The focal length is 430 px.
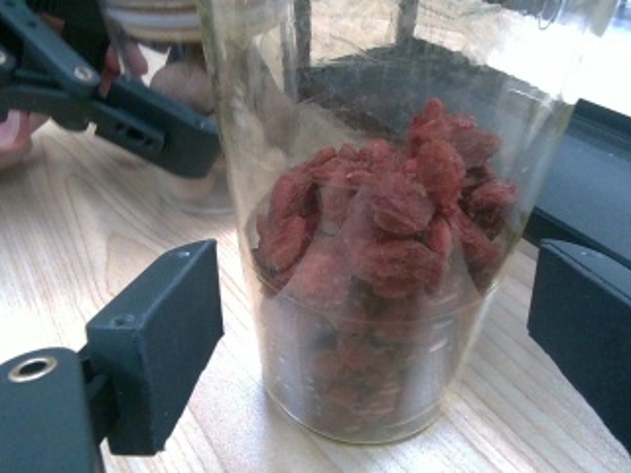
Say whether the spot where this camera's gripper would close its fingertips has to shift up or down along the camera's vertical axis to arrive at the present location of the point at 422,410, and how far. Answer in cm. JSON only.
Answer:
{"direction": "down", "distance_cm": 4.5}

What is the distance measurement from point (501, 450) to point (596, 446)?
3.0 cm

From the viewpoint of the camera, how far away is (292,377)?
0.399ft

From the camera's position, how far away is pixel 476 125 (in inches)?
2.84

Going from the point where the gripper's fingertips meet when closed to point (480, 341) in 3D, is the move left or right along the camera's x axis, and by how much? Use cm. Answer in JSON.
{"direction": "right", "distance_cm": 4.6}

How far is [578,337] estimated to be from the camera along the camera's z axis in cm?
8.1

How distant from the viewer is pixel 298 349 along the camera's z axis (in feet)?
0.37

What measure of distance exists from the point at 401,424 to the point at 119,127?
0.497ft

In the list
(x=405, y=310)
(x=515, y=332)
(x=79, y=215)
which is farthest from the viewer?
(x=79, y=215)

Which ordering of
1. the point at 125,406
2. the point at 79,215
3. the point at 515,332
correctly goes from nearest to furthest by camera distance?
1. the point at 125,406
2. the point at 515,332
3. the point at 79,215

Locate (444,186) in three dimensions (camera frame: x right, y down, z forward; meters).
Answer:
(0.024, -0.009, 0.079)

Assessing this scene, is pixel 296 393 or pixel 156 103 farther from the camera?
pixel 156 103

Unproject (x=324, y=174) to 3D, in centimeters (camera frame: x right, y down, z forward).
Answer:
(0.2, -1.2, 8.2)

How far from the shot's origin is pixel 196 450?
0.437ft

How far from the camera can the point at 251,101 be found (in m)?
0.08

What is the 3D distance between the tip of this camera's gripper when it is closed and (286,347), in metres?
0.03

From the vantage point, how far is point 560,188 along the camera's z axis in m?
0.20

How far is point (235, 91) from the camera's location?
0.08m

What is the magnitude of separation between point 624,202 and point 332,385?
16.4cm

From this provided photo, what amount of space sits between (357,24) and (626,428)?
8.1cm

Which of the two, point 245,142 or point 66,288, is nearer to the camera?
point 245,142

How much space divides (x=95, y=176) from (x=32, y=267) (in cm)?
6.9

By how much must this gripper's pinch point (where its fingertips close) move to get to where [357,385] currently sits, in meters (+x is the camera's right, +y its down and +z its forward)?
(-0.004, 0.033, 0.001)

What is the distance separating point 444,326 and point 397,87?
0.189 feet

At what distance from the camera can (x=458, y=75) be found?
6.8cm

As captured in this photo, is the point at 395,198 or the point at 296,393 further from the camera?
the point at 296,393

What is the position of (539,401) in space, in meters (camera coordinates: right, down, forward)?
(0.075, 0.055, 0.139)
